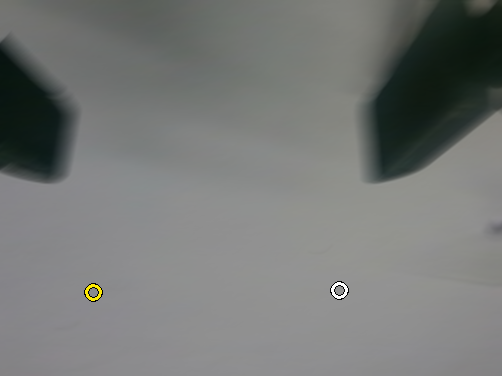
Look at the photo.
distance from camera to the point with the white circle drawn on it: 0.245 metres
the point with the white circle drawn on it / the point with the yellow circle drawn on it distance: 0.166 metres
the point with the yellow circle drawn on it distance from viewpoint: 0.213 metres
